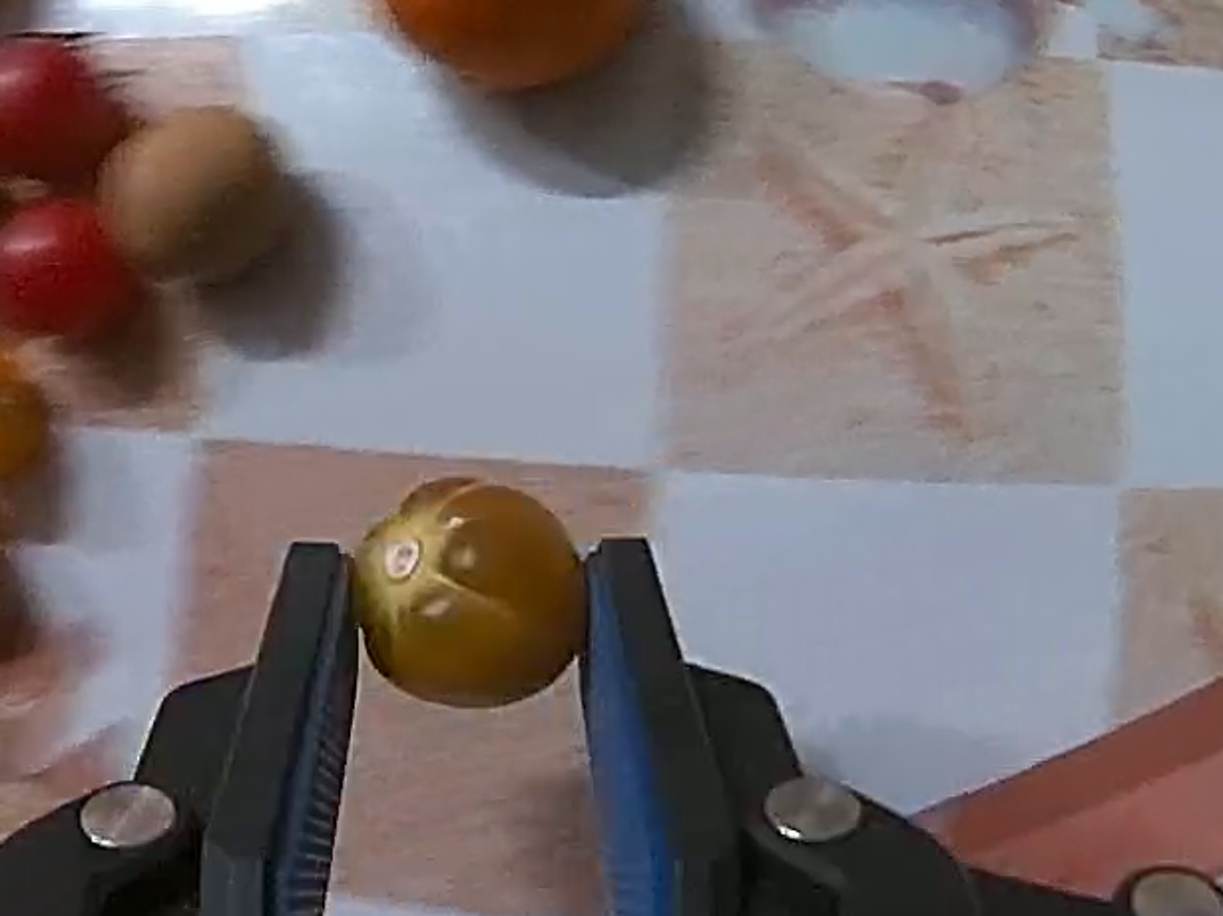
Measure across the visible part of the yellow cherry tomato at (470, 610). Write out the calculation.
Actual span ≈ 2.3 cm
Edge pixels: (470, 478), (470, 709)
Span in the image = 709 − 478 = 231 px
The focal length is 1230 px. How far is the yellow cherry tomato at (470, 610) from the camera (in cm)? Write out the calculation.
Distance from the camera = focal length × actual span ÷ span in the image = 1230 × 2.3 ÷ 231 = 12.2 cm
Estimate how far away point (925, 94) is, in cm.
16.9
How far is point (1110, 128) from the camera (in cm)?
16.2
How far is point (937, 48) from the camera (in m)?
0.170
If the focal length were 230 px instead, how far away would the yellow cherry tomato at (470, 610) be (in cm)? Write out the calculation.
Distance from the camera = focal length × actual span ÷ span in the image = 230 × 2.3 ÷ 231 = 2.3 cm
